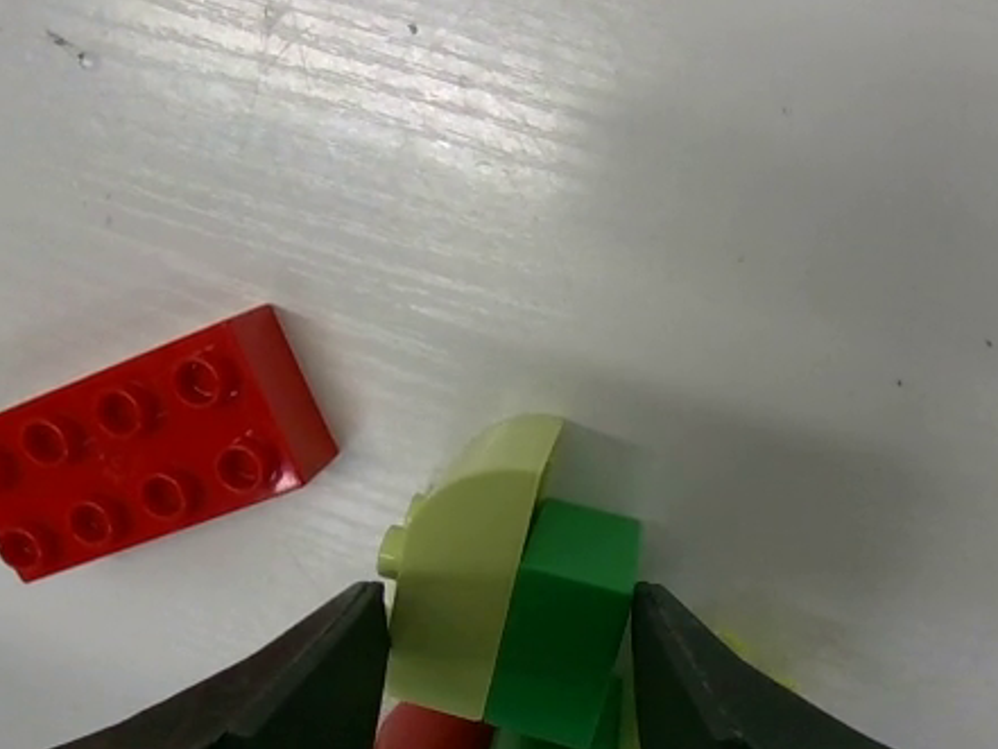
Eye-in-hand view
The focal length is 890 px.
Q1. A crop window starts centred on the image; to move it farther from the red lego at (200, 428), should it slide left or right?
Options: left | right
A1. right

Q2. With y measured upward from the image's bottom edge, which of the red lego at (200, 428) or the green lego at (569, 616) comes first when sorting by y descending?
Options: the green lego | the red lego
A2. the red lego

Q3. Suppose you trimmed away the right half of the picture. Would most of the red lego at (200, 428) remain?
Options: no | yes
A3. yes

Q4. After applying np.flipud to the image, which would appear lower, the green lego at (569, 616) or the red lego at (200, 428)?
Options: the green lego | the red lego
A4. the red lego

